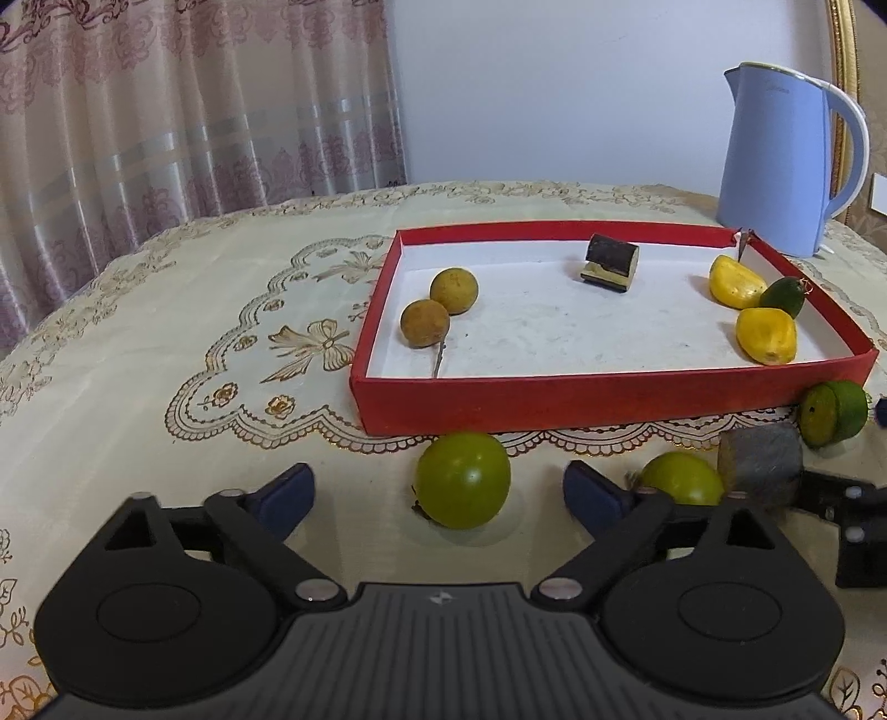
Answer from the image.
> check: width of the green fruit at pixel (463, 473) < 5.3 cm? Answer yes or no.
Yes.
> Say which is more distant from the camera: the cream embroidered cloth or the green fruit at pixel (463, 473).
The cream embroidered cloth.
